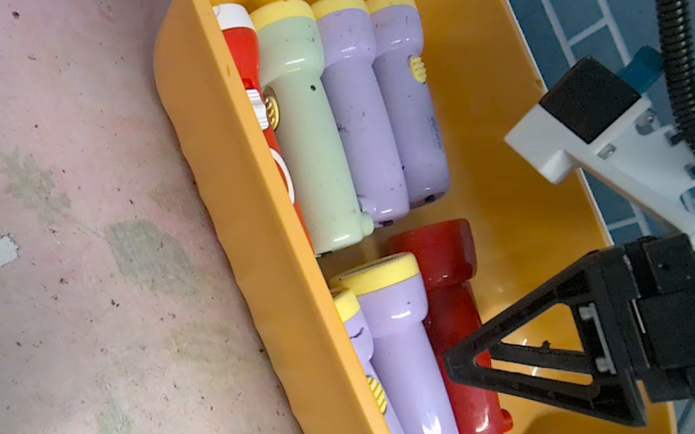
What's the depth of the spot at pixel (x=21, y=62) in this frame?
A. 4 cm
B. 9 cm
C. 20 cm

C.

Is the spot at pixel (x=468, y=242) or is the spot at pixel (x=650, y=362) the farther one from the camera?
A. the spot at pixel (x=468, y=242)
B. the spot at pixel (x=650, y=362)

A.

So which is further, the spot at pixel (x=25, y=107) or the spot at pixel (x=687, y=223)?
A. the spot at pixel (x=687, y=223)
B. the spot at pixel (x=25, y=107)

A.

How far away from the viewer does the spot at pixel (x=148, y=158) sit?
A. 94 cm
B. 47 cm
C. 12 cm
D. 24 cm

D.

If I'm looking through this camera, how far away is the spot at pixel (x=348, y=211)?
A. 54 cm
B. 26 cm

B.

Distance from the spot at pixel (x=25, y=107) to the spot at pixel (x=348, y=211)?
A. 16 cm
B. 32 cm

A.

